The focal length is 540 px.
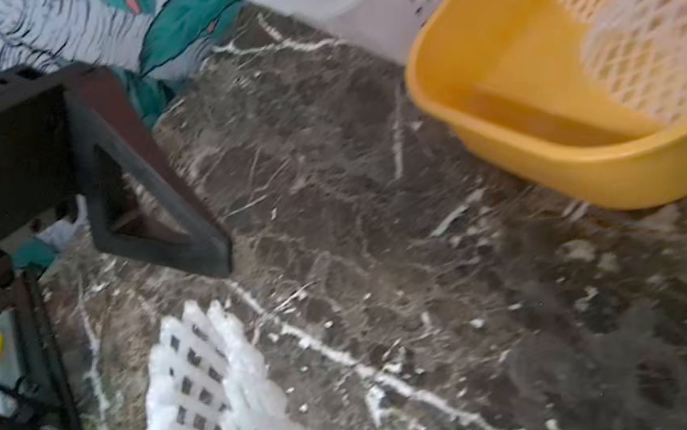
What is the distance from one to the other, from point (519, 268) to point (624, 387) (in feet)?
0.24

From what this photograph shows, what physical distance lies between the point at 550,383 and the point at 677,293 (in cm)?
6.5

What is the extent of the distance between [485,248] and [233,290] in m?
0.19

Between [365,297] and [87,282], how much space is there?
1.143 feet

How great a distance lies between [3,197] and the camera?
0.16 metres

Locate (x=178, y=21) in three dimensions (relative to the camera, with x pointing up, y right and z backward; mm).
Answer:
(232, -214, -673)

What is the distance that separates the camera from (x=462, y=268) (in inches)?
13.38

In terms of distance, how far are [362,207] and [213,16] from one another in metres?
0.43

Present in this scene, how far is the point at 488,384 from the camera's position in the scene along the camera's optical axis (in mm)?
299

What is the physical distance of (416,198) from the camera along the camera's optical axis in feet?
1.25

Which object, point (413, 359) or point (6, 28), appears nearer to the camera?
point (413, 359)

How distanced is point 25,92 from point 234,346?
0.11 metres

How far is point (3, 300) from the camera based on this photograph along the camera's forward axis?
0.17 m

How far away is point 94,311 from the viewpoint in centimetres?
51.5

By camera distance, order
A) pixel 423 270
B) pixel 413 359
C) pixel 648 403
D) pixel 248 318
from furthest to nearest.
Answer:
pixel 248 318 → pixel 423 270 → pixel 413 359 → pixel 648 403

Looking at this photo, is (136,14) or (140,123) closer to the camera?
(140,123)

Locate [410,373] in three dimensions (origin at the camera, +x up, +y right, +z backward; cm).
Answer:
(-8.5, 3.4, -32.2)

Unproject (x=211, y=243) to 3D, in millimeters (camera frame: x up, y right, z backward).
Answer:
(-8, -42, -163)

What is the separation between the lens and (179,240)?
178 mm

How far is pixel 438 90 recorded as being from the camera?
0.36 m

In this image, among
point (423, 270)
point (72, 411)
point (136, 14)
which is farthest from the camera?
point (136, 14)

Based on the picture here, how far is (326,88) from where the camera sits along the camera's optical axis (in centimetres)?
49.1

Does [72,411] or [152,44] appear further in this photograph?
[152,44]
